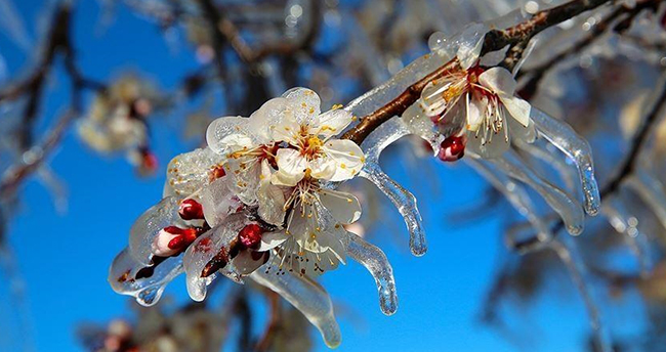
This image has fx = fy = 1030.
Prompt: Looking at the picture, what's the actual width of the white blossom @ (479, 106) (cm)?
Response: 2.6 centimeters

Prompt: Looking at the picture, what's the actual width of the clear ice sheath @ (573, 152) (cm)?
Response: 0.6 centimeters

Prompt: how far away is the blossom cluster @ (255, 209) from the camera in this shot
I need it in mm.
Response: 225 millimeters

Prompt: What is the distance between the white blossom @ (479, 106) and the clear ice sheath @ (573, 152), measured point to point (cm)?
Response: 2.8 centimeters

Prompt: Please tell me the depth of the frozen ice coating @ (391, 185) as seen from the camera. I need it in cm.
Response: 23.8 centimeters

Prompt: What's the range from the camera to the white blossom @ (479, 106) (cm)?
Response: 24.5 centimeters

